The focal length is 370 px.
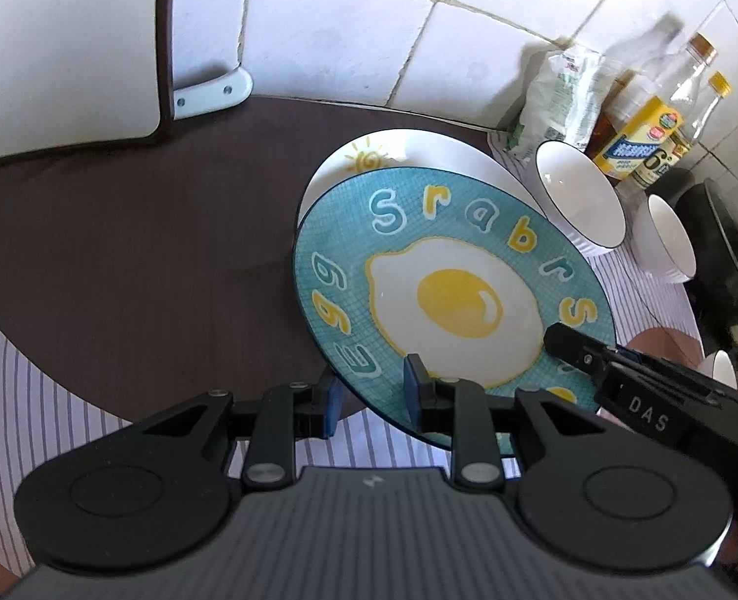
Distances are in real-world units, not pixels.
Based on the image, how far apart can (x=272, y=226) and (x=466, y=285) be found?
13.7 centimetres

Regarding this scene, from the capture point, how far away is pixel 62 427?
0.513 ft

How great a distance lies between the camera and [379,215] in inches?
9.17

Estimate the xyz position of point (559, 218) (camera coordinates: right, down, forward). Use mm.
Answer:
(161, -68, 278)

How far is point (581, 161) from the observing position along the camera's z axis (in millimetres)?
324

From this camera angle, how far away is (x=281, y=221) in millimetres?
254

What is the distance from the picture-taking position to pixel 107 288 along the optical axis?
0.646 ft

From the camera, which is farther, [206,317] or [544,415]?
[206,317]

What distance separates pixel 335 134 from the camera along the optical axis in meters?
0.30

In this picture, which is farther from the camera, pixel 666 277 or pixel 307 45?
pixel 666 277

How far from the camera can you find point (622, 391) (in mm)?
124

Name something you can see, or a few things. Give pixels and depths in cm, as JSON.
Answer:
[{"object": "counter", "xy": [121, 253], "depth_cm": 20.8}, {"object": "teal egg plate", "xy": [444, 293], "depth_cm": 22.2}]

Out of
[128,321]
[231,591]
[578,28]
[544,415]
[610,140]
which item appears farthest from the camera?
[610,140]

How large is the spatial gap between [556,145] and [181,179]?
34.4cm

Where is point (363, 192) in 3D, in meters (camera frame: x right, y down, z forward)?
(-0.004, -0.068, 0.227)

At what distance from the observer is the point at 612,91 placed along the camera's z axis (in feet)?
1.04

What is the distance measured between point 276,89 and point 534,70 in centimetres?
26.8

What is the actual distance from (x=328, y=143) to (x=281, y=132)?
0.04 meters
